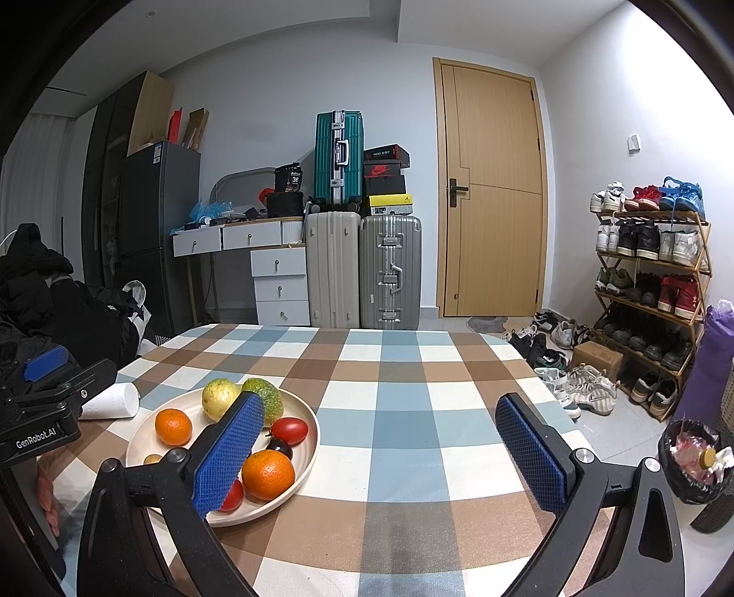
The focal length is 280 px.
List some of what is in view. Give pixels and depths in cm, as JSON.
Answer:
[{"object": "checked table", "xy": [404, 413], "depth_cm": 29.2}, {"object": "plate", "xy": [303, 478], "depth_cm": 17.8}, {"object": "red tomato", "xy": [290, 430], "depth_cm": 22.5}]

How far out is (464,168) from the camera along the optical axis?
7.453 feet

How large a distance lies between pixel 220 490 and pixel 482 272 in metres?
2.685

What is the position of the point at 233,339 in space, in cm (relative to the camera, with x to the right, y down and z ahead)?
(-28.6, 4.1, 49.6)

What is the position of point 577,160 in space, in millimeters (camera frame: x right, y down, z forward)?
(1808, -1448, 1810)

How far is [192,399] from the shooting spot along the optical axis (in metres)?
0.259

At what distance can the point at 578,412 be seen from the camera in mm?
808

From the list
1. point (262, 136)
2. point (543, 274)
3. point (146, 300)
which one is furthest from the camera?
point (543, 274)

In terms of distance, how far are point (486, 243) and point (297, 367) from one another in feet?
8.062

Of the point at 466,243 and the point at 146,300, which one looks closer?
the point at 146,300

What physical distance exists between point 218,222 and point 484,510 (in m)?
2.227

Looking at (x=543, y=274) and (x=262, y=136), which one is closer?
(x=262, y=136)

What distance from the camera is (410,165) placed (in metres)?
2.241

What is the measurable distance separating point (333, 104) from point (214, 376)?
104.45 inches

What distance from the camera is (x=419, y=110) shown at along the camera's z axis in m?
2.103

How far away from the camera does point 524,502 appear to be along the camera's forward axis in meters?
0.160

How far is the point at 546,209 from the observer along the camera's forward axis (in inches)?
93.02

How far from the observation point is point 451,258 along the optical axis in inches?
97.29
